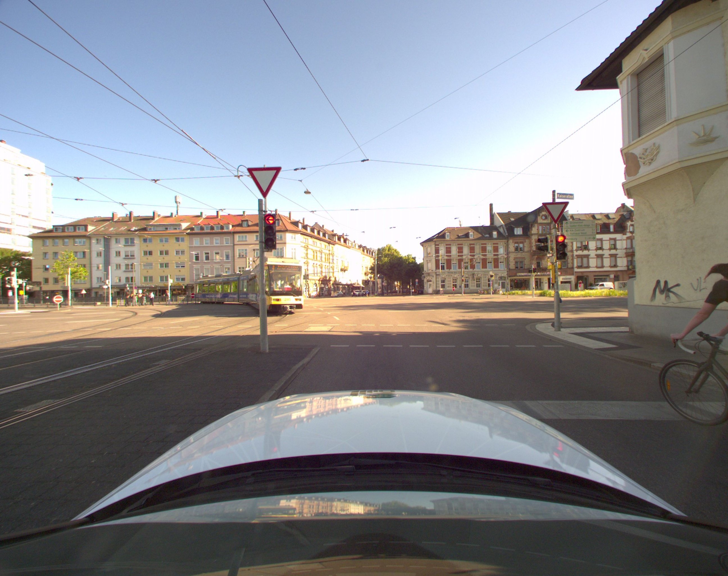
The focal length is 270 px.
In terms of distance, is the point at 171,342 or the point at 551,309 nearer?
the point at 171,342

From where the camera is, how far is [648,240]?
717 centimetres

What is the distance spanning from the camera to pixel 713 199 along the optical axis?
19.0 ft

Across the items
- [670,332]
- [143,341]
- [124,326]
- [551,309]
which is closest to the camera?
[670,332]

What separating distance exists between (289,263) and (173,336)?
7.65 m

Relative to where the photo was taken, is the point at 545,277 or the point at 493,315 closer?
the point at 493,315

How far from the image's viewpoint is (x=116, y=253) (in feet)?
193

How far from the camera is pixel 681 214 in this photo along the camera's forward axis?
6.37m

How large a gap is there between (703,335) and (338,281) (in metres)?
76.8

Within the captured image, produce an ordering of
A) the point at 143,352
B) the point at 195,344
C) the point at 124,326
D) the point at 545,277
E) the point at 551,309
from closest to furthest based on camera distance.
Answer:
the point at 143,352 < the point at 195,344 < the point at 124,326 < the point at 551,309 < the point at 545,277

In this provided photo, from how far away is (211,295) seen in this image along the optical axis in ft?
104

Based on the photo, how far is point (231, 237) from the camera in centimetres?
5833

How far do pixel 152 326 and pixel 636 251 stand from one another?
17.1m

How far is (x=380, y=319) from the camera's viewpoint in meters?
12.5

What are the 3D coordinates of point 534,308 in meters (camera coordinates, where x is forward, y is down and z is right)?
(16.92, 1.37, 10.25)

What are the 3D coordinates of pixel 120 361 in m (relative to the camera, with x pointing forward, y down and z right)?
(5.66, 1.54, -5.17)

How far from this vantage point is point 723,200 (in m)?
5.61

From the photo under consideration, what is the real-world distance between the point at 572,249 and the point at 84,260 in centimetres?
10404

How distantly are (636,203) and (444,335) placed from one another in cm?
631

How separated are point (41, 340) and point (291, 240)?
5159 centimetres

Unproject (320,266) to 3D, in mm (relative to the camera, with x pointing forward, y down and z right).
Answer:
(68841, -4907, -12311)

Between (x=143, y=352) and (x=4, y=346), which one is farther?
(x=4, y=346)

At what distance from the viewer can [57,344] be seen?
787cm
